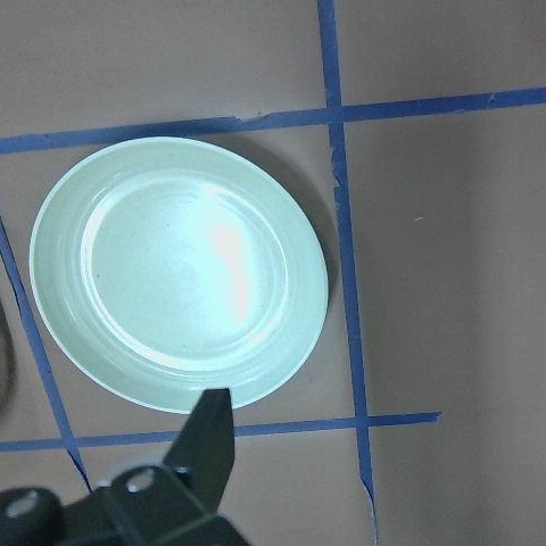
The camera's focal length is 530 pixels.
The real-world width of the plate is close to 19.5 cm.
